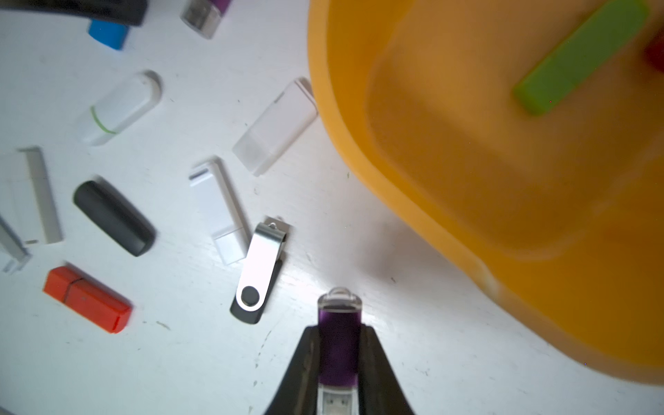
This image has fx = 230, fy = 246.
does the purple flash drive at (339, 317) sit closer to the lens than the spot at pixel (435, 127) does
Yes.

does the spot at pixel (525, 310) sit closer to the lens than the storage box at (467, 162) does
Yes.

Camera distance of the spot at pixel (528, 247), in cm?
12.5 centimeters.

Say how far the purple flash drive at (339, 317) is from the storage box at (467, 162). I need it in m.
0.098 meters.

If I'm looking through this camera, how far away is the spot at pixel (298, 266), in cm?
14.0 centimeters.

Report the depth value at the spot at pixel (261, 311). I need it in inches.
5.5 inches.

